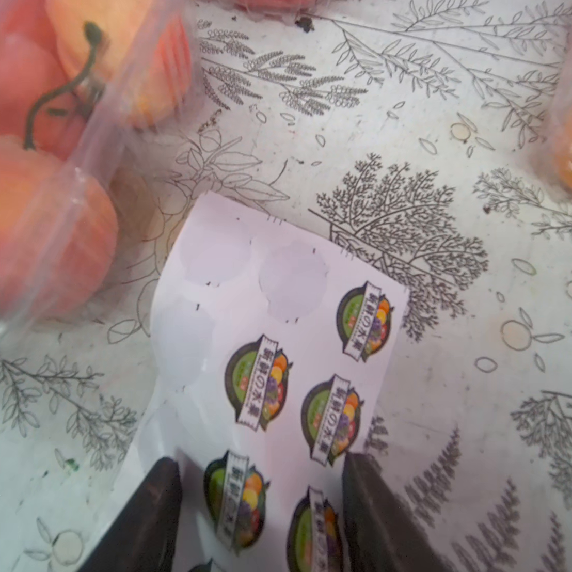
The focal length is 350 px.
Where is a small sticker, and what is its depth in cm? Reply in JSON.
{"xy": [236, 487], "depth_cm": 8.5}
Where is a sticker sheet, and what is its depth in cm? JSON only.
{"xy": [277, 317], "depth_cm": 9.7}
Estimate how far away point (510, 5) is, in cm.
15.1
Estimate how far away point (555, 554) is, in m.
0.093
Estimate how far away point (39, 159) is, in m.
0.083
